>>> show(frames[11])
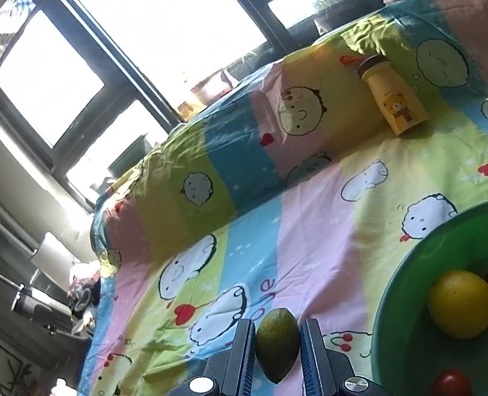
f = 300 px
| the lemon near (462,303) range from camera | 16 cm |
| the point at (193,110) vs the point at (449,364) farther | the point at (193,110) |
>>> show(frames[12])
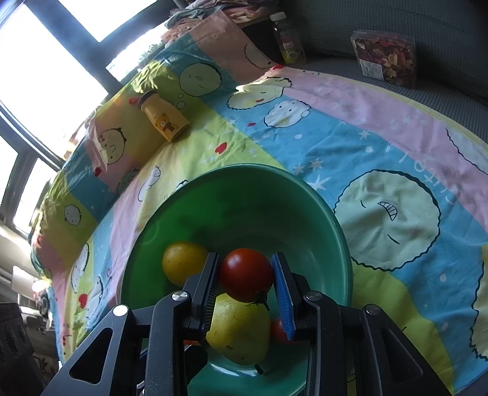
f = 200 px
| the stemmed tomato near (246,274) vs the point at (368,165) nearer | the stemmed tomato near (246,274) |
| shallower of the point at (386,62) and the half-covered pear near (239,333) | the half-covered pear near (239,333) |
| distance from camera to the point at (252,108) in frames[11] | 59 cm |
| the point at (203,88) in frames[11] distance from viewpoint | 128 cm |
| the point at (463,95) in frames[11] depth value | 42 cm |
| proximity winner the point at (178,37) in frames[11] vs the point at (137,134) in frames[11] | the point at (178,37) in frames[11] |
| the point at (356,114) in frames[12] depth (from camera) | 25 cm |
